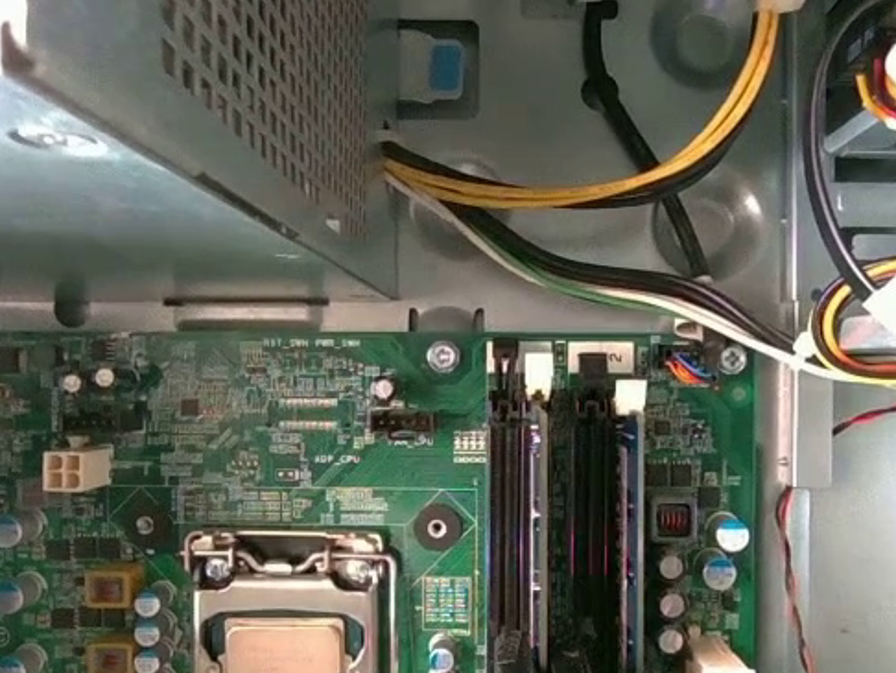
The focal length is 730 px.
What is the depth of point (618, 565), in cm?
17.0
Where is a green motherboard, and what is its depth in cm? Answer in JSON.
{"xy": [279, 426], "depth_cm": 18.7}
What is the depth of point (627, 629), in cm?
16.7
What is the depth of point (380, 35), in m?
0.171
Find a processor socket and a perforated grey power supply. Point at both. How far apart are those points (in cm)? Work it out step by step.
Processor socket: at (286, 666), depth ≈ 18.2 cm
Perforated grey power supply: at (187, 93), depth ≈ 6.8 cm
Gap across the image ≈ 10.2 cm
Depth gap = 18.2 − 6.8 = 11.4 cm
Total distance = √(gap across the image² + depth gap²) = √(10.2² + 11.4²) = 15.3 cm
